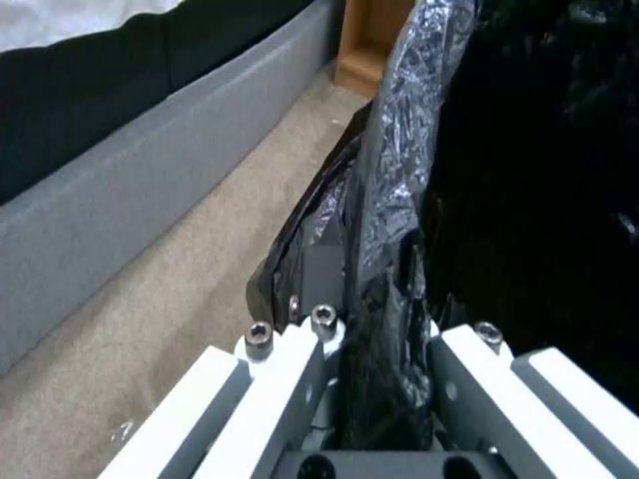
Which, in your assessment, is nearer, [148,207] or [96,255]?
[96,255]

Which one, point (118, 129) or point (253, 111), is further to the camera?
point (253, 111)

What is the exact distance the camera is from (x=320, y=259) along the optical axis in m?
0.111

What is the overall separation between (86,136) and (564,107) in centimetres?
52.7

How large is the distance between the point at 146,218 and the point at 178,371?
0.698ft

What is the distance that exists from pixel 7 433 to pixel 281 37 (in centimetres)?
77.2

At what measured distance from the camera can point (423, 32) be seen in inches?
4.33

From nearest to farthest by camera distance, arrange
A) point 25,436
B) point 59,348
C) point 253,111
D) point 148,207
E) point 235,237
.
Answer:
point 25,436, point 59,348, point 148,207, point 235,237, point 253,111

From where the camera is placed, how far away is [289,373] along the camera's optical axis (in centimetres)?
7.9

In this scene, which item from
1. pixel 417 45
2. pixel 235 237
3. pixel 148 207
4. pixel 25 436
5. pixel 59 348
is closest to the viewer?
pixel 417 45

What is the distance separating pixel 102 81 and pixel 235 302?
0.320m

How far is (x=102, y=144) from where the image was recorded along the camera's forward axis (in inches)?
18.36

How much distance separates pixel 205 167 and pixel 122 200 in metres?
0.190

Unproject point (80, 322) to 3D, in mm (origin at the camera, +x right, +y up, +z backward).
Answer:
(-375, -99, -503)

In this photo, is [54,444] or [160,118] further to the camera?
[160,118]

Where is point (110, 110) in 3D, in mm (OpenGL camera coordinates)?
(-301, 137, -460)

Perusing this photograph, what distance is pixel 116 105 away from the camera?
46.8 centimetres

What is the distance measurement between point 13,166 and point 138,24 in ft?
0.681

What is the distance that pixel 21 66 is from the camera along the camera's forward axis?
335 millimetres

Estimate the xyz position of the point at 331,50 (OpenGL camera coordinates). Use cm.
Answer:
(3.8, 50.3, -116.0)

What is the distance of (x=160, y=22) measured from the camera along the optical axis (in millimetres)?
486

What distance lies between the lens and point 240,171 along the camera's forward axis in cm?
78.0

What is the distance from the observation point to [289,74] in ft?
2.944
